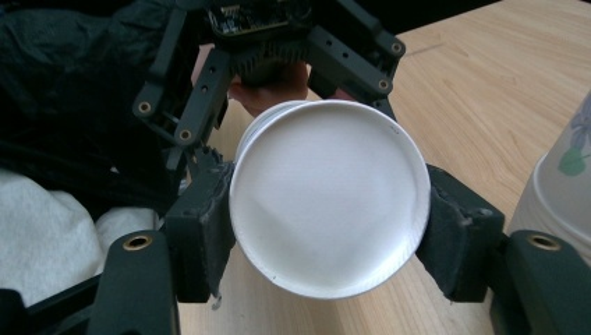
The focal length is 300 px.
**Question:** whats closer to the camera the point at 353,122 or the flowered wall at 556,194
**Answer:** Between the flowered wall at 556,194 and the point at 353,122, the nearer to the camera turns out to be the point at 353,122.

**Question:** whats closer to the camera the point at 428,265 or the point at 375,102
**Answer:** Between the point at 375,102 and the point at 428,265, the nearer to the camera turns out to be the point at 428,265.

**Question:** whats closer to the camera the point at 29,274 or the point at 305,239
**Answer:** Between the point at 305,239 and the point at 29,274, the nearer to the camera turns out to be the point at 305,239.

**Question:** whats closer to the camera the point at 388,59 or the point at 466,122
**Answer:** Between the point at 466,122 and the point at 388,59, the nearer to the camera turns out to be the point at 388,59.

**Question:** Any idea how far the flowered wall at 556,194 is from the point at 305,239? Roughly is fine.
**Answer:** Going straight from the flowered wall at 556,194 to the point at 305,239 covers 0.12 metres.

